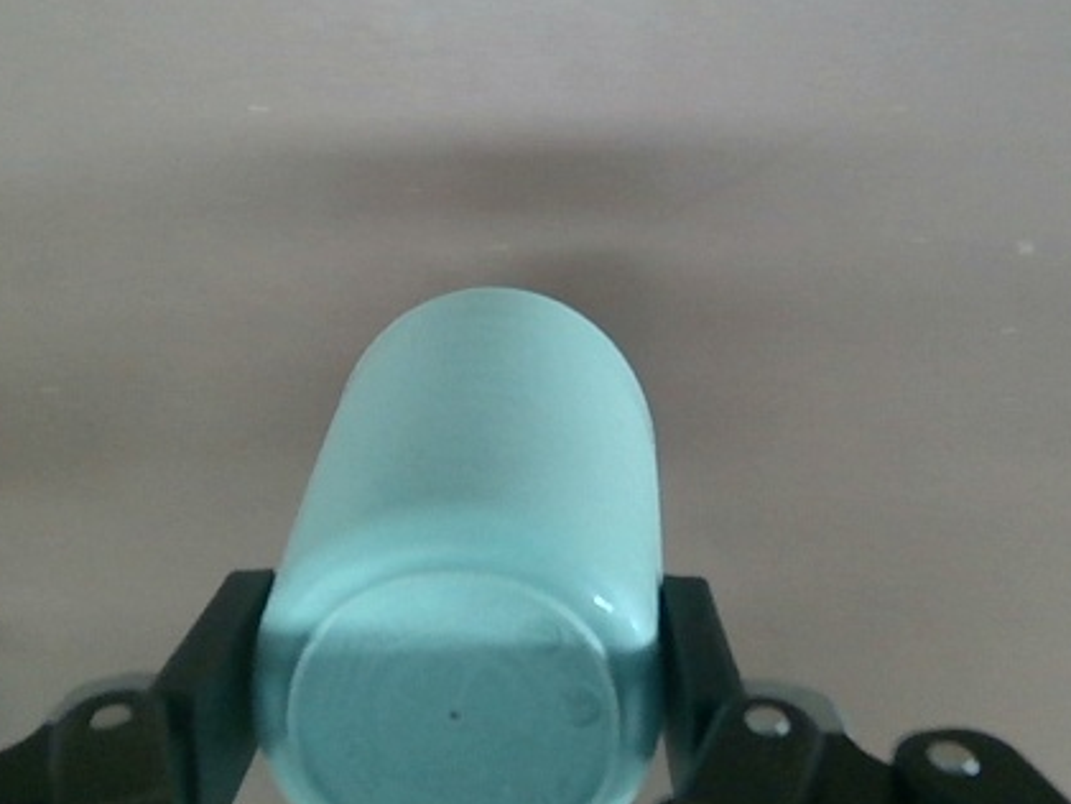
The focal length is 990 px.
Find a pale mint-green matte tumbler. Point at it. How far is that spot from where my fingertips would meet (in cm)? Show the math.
Where the fingertips would meet: pixel (474, 624), depth ≈ 16.4 cm
Pale mint-green matte tumbler: pixel (457, 682), depth ≈ 12.8 cm
Ahead = object depth - fingertip depth = 12.8 - 16.4 = -3.6 cm
Right of the fingertips ≈ 0.0 cm
Down from the fingertips ≈ -0.5 cm
Straight-line distance = √(ahead² + right² + down²) = √((-3.6)² + 0.0² + (-0.5)²) = 3.6 cm
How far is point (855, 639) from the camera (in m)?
0.404
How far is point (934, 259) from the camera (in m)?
0.370
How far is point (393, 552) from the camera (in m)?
0.127
